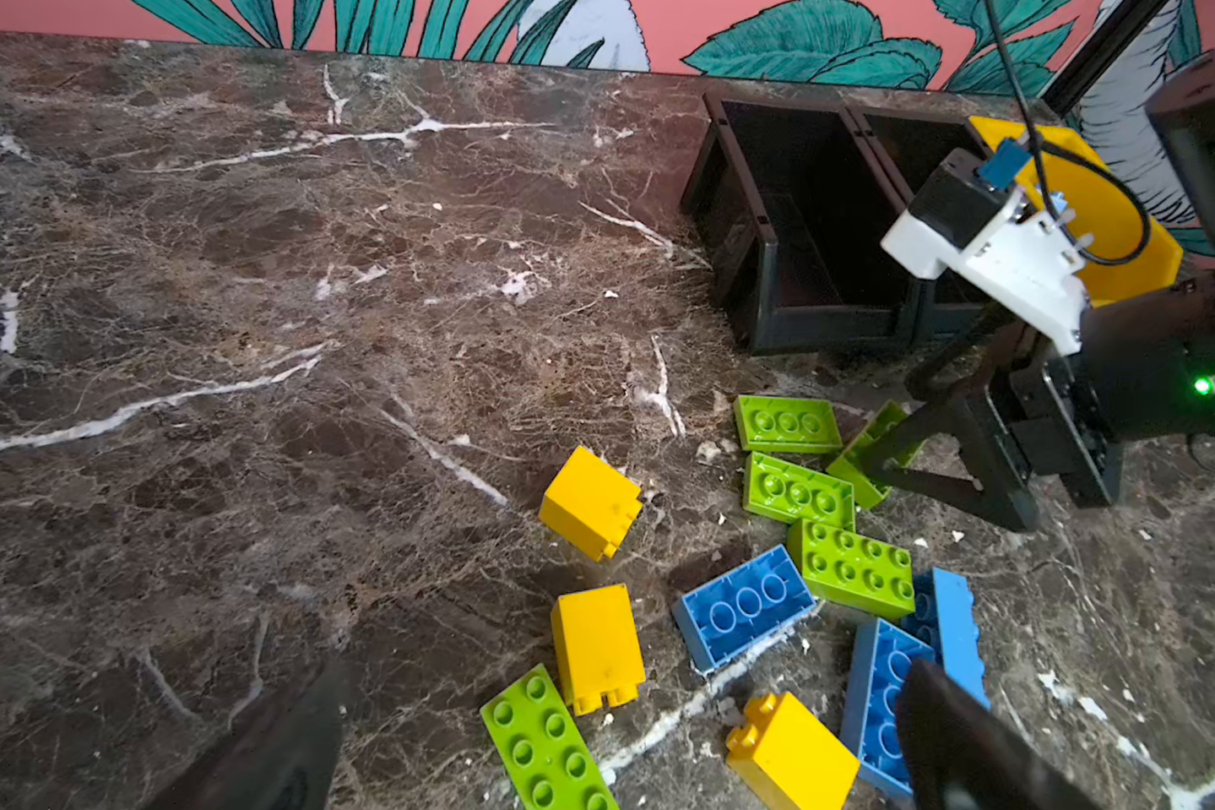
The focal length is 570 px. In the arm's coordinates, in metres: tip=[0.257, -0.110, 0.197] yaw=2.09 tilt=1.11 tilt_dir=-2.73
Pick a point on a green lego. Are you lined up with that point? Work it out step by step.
Green lego: pixel (547, 759)
Where the gripper would land if lowered vertically: (512, 767)
Offset right in the image ≈ 0.015 m
Offset up in the image ≈ 0.003 m
Image right, in the arm's axes = (cos(yaw), sin(yaw)) = (cos(2.09), sin(2.09)) = (-0.496, 0.868)
Image up, in the arm's axes = (-sin(yaw), cos(yaw)) = (-0.868, -0.496)
Move = offset right × image right + offset up × image up = 0.015 × (-0.496, 0.868) + 0.003 × (-0.868, -0.496) = (-0.010, 0.012) m
Target = tip + move = (0.257, -0.110) + (-0.010, 0.012) = (0.247, -0.098) m
Length of the move = √((-0.010)² + 0.012²) = 0.016 m
Lined up (within 0.02 m)? 0.016 < 0.02, so yes
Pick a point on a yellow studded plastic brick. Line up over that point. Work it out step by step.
Yellow studded plastic brick: pixel (794, 763)
Where the gripper would land if lowered vertically: (512, 767)
Offset right in the image ≈ 0.115 m
Offset up in the image ≈ 0.001 m
Image right, in the arm's axes = (cos(yaw), sin(yaw)) = (cos(2.09), sin(2.09)) = (-0.496, 0.868)
Image up, in the arm's axes = (-sin(yaw), cos(yaw)) = (-0.868, -0.496)
Move = offset right × image right + offset up × image up = 0.115 × (-0.496, 0.868) + 0.001 × (-0.868, -0.496) = (-0.058, 0.099) m
Target = tip + move = (0.257, -0.110) + (-0.058, 0.099) = (0.199, -0.011) m
Length of the move = √((-0.058)² + 0.099²) = 0.115 m
Already lined up (within 0.02 m)? 0.115 ≥ 0.02, so no
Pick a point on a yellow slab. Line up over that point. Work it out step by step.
Yellow slab: pixel (592, 499)
Where the gripper would land if lowered vertically: (512, 767)
Offset right in the image ≈ 0.026 m
Offset up in the image ≈ 0.102 m
Image right, in the arm's axes = (cos(yaw), sin(yaw)) = (cos(2.09), sin(2.09)) = (-0.496, 0.868)
Image up, in the arm's axes = (-sin(yaw), cos(yaw)) = (-0.868, -0.496)
Move = offset right × image right + offset up × image up = 0.026 × (-0.496, 0.868) + 0.102 × (-0.868, -0.496) = (-0.101, -0.028) m
Target = tip + move = (0.257, -0.110) + (-0.101, -0.028) = (0.156, -0.138) m
Length of the move = √((-0.101)² + (-0.028)²) = 0.105 m
Already lined up (within 0.02 m)? 0.105 ≥ 0.02, so no
